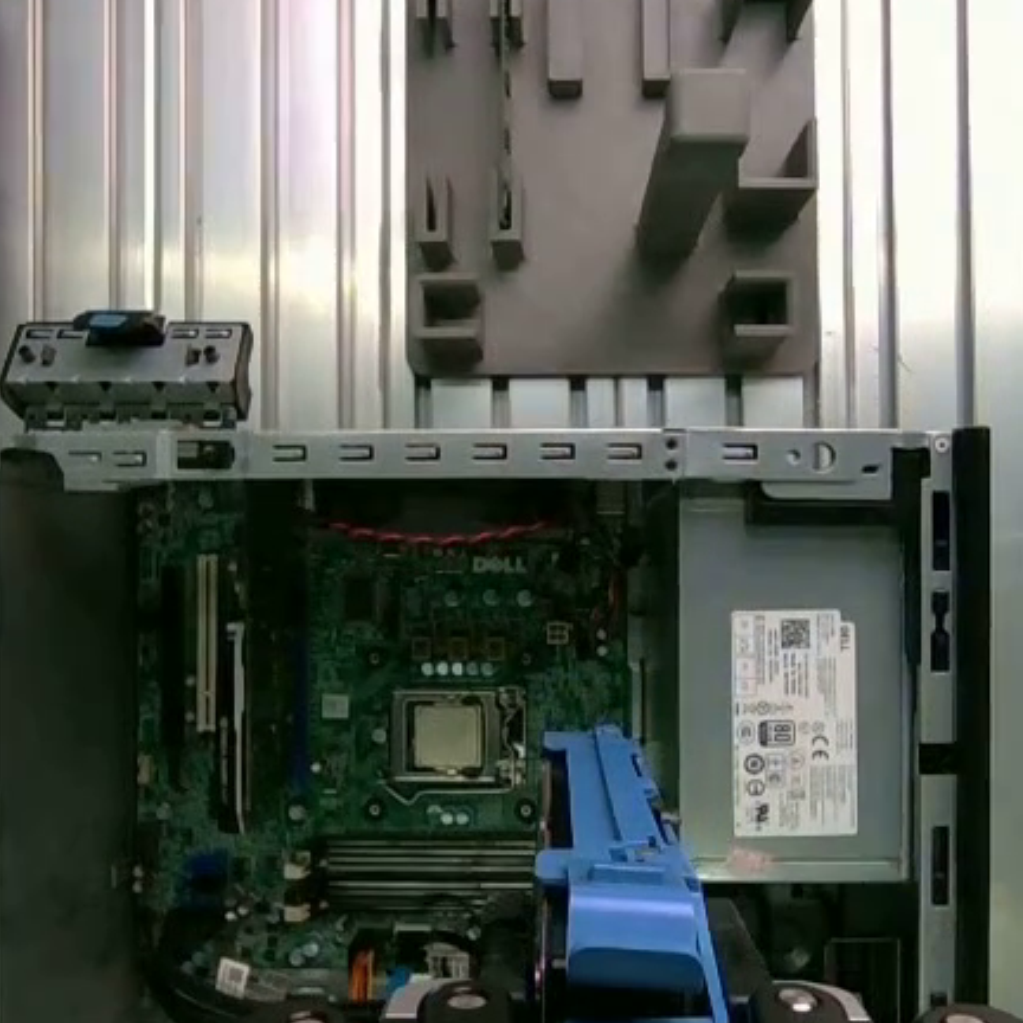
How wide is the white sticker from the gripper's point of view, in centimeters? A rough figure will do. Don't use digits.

Four centimetres

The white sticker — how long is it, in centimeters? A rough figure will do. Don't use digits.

Eight centimetres

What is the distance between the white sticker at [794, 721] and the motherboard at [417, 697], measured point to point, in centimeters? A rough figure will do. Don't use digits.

Twenty centimetres

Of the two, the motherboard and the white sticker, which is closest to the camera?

The white sticker

